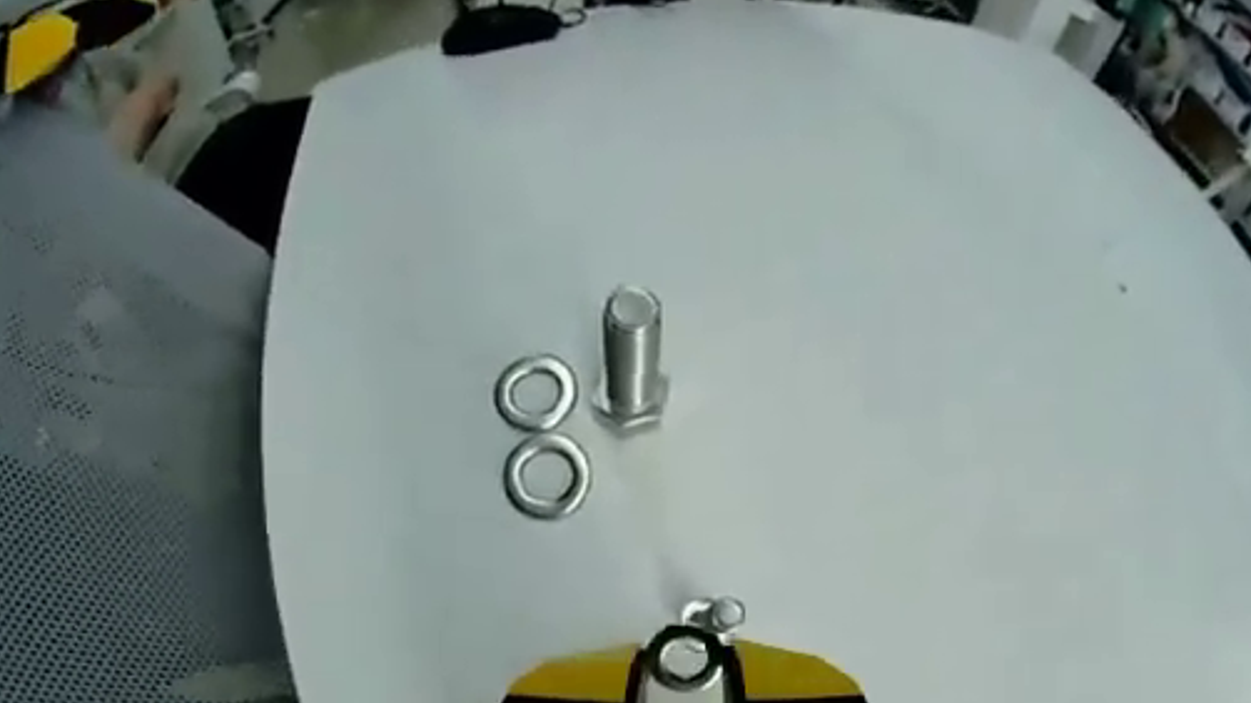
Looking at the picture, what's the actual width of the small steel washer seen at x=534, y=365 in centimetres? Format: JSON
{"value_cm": 3.6}

